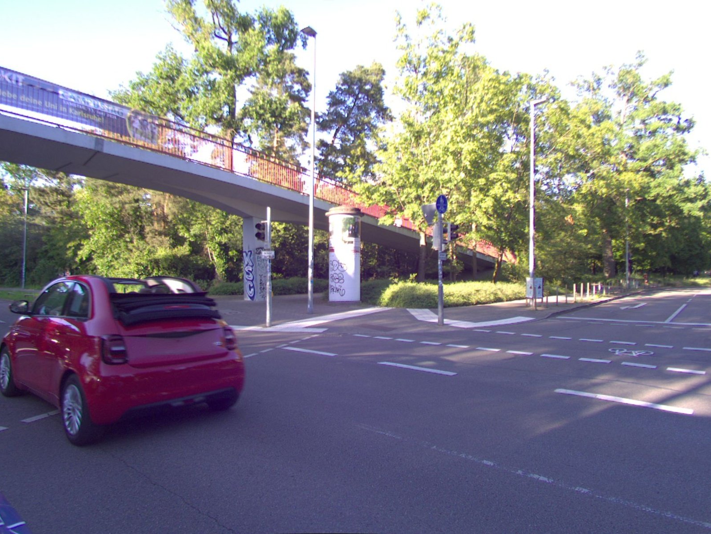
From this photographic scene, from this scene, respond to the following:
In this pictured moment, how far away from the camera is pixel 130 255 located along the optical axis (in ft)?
90.1

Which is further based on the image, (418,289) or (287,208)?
(287,208)

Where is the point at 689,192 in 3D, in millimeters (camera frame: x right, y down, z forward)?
(29667, -6422, 41170)

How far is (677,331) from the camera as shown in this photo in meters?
12.2

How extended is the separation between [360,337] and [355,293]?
7.31 metres

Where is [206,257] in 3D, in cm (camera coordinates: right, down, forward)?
(-1092, -64, 3197)

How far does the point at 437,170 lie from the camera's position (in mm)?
22778

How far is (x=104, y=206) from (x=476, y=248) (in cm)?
2536

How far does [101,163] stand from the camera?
14438 millimetres

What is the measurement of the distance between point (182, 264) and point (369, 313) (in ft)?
56.1

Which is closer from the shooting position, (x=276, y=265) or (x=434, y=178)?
(x=434, y=178)

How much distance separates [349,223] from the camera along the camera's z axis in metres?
18.6

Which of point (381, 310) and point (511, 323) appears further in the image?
point (381, 310)

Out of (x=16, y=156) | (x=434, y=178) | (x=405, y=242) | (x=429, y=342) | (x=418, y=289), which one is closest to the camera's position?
(x=429, y=342)

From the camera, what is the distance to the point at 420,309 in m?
17.8

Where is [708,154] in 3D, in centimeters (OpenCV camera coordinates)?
(3255, -1008, 4281)

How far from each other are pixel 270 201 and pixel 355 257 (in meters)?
4.85

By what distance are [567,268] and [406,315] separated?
22.3 metres

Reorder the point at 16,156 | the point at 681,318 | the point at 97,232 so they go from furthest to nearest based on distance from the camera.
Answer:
the point at 97,232, the point at 681,318, the point at 16,156

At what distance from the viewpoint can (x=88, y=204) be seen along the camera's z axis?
2837cm

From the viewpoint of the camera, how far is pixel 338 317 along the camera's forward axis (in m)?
15.4

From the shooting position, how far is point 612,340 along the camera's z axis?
10930mm

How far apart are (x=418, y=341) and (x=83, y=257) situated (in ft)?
83.7
